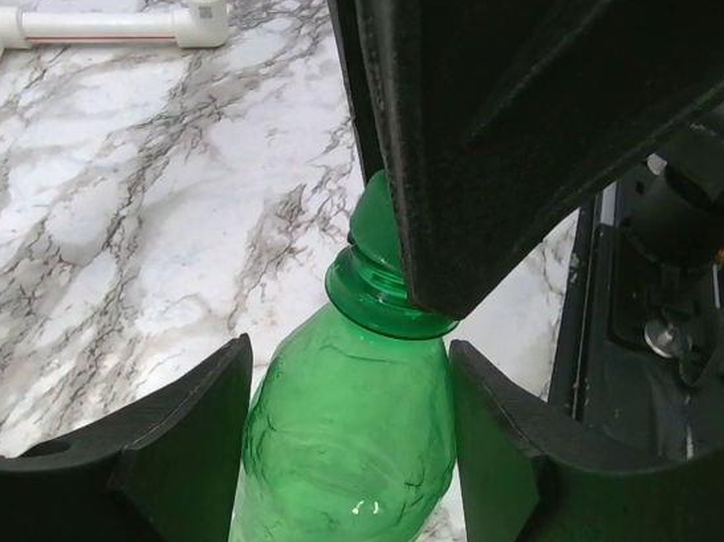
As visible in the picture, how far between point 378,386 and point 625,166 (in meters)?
0.07

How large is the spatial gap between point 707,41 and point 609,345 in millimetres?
298

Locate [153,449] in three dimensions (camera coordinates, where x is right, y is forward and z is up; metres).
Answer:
(-0.032, 0.080, -0.028)

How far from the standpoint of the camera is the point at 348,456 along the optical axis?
117mm

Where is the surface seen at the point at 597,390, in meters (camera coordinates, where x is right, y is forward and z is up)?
(0.145, 0.313, -0.074)

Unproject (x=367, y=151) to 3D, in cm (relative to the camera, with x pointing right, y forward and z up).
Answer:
(0.1, 11.5, 2.6)

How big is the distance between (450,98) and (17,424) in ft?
0.99

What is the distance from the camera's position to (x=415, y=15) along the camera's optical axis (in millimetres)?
64

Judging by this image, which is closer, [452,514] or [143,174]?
[452,514]

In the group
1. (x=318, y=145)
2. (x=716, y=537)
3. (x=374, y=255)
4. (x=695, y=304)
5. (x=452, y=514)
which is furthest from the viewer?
(x=318, y=145)

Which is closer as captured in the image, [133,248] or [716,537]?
[716,537]

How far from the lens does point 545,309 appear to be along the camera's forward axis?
0.35 m

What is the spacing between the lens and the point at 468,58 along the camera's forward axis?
7.0 centimetres

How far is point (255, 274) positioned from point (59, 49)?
327 millimetres

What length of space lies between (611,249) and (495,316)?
0.12m

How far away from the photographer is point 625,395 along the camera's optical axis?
312mm

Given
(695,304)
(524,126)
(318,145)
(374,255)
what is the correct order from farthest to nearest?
(318,145) > (695,304) > (374,255) > (524,126)

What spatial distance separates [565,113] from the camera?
0.08 meters

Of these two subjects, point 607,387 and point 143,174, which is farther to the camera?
point 143,174

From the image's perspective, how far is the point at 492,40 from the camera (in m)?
0.07

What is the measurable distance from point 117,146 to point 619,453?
1.421 feet

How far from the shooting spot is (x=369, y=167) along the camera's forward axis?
118mm

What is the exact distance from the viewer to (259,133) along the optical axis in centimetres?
43.9
